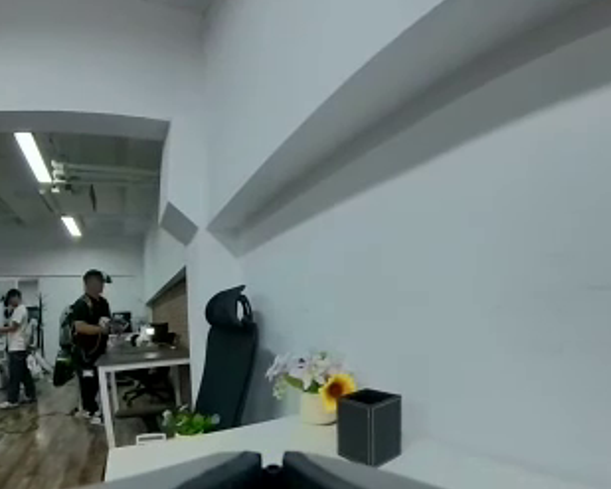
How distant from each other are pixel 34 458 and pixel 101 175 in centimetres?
317.8

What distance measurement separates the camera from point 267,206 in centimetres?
123.8

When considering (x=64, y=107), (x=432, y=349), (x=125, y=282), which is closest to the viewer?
(x=432, y=349)

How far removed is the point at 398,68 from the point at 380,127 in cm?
18.5

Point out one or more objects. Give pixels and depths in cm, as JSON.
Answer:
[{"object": "pen holder", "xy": [368, 428], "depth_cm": 43.3}]

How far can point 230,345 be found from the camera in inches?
42.06

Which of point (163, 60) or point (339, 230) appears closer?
point (339, 230)

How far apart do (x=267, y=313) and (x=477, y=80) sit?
1006 millimetres

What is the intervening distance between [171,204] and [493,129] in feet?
4.522

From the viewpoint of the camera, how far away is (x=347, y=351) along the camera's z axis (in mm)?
767

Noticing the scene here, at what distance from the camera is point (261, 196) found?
3.806 feet

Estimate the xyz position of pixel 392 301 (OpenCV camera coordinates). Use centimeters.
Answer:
(20.0, 12.6, 66.1)

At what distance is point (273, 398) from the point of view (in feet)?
3.553

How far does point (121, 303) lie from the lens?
15.554 feet

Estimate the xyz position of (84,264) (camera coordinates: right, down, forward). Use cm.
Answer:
(-400.7, 22.1, 458.6)

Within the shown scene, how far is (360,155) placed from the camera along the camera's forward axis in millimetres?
792

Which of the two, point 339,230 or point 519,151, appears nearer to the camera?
point 519,151

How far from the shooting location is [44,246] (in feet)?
13.713
